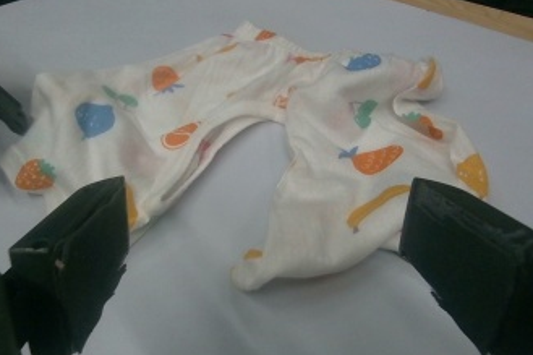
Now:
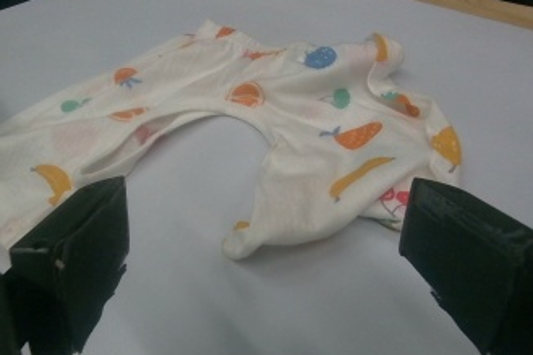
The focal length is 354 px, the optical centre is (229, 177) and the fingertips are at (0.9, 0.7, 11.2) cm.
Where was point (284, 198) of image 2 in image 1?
[299, 227]
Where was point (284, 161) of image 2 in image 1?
[300, 184]
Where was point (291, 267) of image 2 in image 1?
[304, 300]
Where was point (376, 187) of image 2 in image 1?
[397, 217]
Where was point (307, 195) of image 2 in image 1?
[323, 224]
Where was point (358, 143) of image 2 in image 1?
[377, 167]
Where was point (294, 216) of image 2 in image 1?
[309, 247]
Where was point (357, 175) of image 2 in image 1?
[376, 204]
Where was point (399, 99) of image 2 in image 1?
[421, 121]
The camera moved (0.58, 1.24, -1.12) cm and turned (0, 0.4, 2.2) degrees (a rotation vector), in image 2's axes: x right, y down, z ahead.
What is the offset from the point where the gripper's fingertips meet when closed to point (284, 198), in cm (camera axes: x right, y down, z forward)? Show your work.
Match in image 1: (299, 227)
Lens distortion: small
With the camera's turn undone = (299, 227) rotated by (0, -0.4, -2.2) degrees = (298, 224)
Shift in y = 224 − 198 = 26 px
Pixels from centre = 224 − 177 = 47 px
Depth = (focal length × move down − pixels from centre × move ahead) ÷ shift = (354 × 1.24 − 47 × (-1.12)) ÷ 26 = (438.96 − (-52.64)) ÷ 26 = 491.6 ÷ 26 = 18.9 cm
Right of the camera = (x − centre x) × depth ÷ focal length = (284 − 229) × 18.9 ÷ 354 = 2.9 cm
Down from the camera = (y − centre y) × depth ÷ focal length = (198 − 177) × 18.9 ÷ 354 = 1.1 cm
From the fingertips = (right, down, depth) − fingertips = (2.9, 1.1, 18.9) − (0.9, 0.7, 11.2) = (2.0, 0.4, 7.7) cm
Between the fingers? no
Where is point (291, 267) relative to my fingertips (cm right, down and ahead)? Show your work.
Match in image 1: (304, 300)
Lens distortion: small
With the camera's turn undone = (304, 300) rotated by (0, -0.4, -2.2) degrees = (306, 297)
Shift in y = 297 − 267 = 30 px
Pixels from centre = 297 − 177 = 120 px
Depth = (focal length × move down − pixels from centre × move ahead) ÷ shift = (354 × 1.24 − 120 × (-1.12)) ÷ 30 = (438.96 − (-134.4)) ÷ 30 = 573.36 ÷ 30 = 19.1 cm
Right of the camera = (x − centre x) × depth ÷ focal length = (291 − 229) × 19.1 ÷ 354 = 3.3 cm
Down from the camera = (y − centre y) × depth ÷ focal length = (267 − 177) × 19.1 ÷ 354 = 4.9 cm
From the fingertips = (right, down, depth) − fingertips = (3.3, 4.9, 19.1) − (0.9, 0.7, 11.2) = (2.4, 4.2, 7.9) cm
Between the fingers? no
